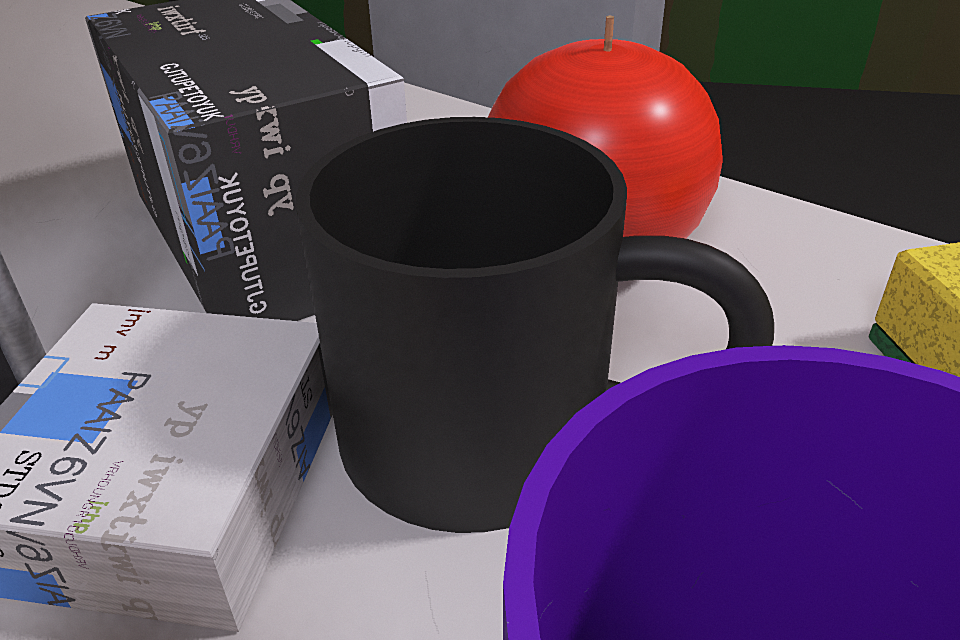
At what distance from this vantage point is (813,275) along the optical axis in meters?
0.286

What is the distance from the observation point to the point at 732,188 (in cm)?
33.7

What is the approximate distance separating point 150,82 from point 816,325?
220 mm

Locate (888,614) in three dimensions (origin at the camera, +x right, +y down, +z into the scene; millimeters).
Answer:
(64, 46, 128)

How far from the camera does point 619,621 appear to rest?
0.447 feet

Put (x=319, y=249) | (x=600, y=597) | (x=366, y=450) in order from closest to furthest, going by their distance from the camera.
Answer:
(x=600, y=597) → (x=319, y=249) → (x=366, y=450)

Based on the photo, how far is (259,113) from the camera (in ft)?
0.741

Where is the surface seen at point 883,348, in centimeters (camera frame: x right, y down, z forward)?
(12.4, 0.9, 25.0)

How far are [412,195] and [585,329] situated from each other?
0.070 metres

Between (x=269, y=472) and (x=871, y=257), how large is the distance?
0.225 meters

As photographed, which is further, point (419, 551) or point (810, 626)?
point (419, 551)

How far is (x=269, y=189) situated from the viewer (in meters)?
0.239

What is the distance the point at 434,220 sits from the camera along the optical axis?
227 mm

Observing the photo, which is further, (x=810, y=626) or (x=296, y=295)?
(x=296, y=295)

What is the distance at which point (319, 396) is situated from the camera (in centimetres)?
22.1

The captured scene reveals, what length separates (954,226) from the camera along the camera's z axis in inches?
82.76

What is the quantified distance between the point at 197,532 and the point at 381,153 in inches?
3.96
